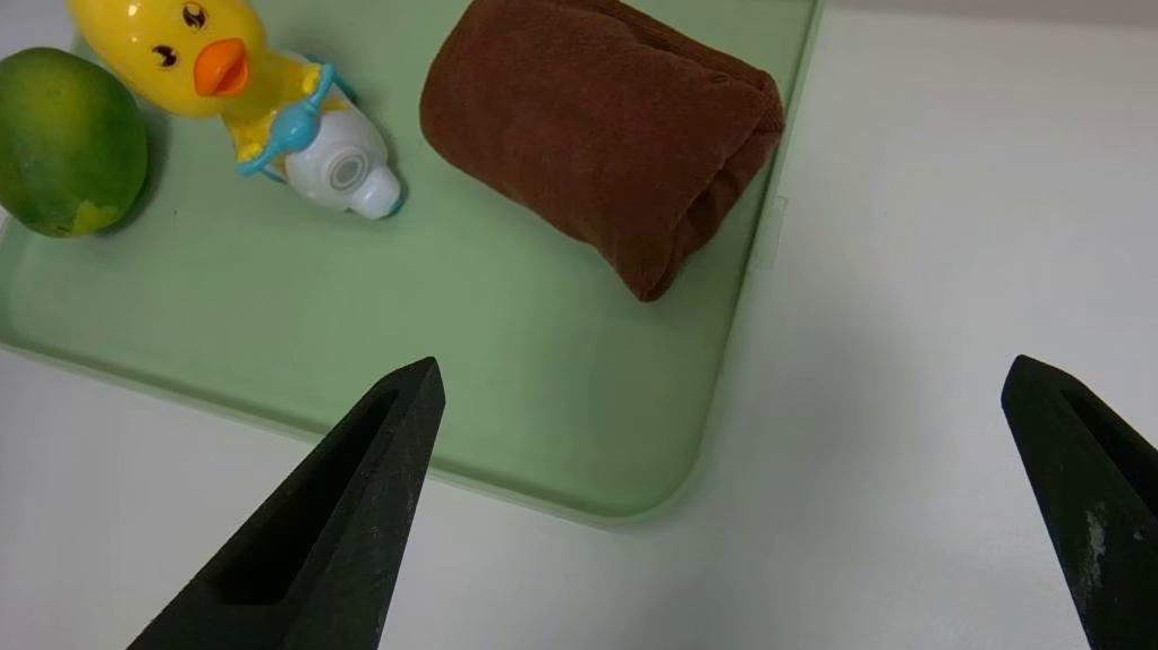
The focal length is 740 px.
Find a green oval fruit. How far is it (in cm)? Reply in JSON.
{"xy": [59, 134], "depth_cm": 31.4}
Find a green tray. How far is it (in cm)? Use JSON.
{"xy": [250, 301], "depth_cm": 33.8}
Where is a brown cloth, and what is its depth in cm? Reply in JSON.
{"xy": [609, 120], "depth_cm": 24.0}
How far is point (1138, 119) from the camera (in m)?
0.262
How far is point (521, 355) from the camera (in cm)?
30.0
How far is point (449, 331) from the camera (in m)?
0.310
